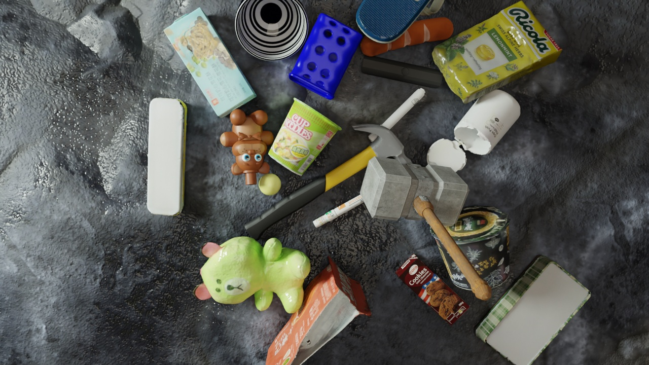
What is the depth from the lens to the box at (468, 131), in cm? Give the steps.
Opposite edges: (442, 166), (512, 96)
Real size across the line of sight: about 17.8 cm
Apparent size = sqrt((512 - 442)^2 + (166 - 96)^2) = 99 px
Focal length: about 470 px
Distance = focal length * real size / apparent size = 470 * 17.8 / 99 = 84.5 cm
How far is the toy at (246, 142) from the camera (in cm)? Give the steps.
Opposite edges: (254, 111), (254, 184)
Real size across the line of sight: about 12.8 cm
Apparent size = 184 - 111 = 73 px
Distance = focal length * real size / apparent size = 470 * 12.8 / 73 = 82.4 cm
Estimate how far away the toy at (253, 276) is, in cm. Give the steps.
Opposite edges: (199, 271), (310, 271)
Real size across the line of sight: about 19.8 cm
Apparent size = 310 - 199 = 111 px
Distance = focal length * real size / apparent size = 470 * 19.8 / 111 = 83.8 cm
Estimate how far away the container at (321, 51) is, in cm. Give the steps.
Opposite edges: (342, 23), (309, 89)
Real size across the line of sight: about 12.8 cm
Apparent size = sqrt((342 - 309)^2 + (89 - 23)^2) = 74 px
Distance = focal length * real size / apparent size = 470 * 12.8 / 74 = 81.3 cm
